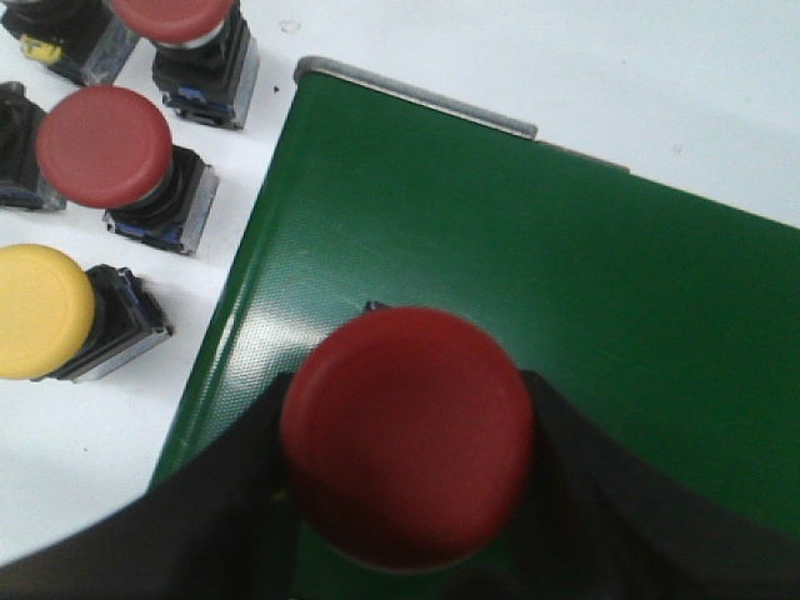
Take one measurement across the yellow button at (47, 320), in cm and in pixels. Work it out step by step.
Physical size ≈ 3.5 cm
Edges: (47, 248), (47, 373)
Size in pixels = 373 − 248 = 125 px
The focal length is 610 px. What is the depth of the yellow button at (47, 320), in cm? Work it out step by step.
Depth = focal length × physical size / size in pixels = 610 × 3.5 / 125 = 17.1 cm
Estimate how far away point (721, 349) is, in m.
0.194
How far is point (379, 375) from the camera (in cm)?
9.1
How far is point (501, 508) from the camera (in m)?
0.089
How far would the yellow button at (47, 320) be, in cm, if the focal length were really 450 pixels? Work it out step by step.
Depth = focal length × physical size / size in pixels = 450 × 3.5 / 125 = 12.6 cm
